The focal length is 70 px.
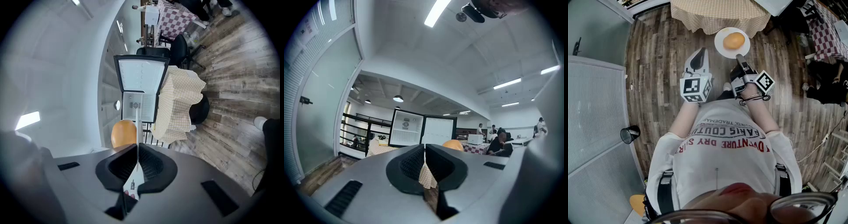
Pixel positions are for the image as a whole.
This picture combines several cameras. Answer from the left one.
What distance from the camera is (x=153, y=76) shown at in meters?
0.589

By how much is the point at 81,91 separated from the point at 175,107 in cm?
236.9

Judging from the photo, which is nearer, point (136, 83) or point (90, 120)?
point (136, 83)

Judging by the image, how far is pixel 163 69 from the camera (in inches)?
19.79

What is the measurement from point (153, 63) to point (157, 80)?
172 mm

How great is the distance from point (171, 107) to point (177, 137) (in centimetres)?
33.4

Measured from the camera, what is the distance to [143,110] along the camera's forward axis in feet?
3.504

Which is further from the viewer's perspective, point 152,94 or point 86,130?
point 86,130

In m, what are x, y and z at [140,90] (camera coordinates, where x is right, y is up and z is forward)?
(0.013, 0.244, 0.751)

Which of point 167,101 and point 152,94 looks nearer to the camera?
point 167,101

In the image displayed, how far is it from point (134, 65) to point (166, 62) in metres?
0.273

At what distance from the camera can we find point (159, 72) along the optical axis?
1.754ft

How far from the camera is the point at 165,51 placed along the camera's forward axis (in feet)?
2.824

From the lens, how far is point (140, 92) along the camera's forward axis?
0.773m

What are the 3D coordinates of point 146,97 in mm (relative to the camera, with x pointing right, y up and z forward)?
(114, 220, 1029)

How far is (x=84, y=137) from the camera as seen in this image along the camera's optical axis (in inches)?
71.78

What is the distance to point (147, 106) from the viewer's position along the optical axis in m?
1.056
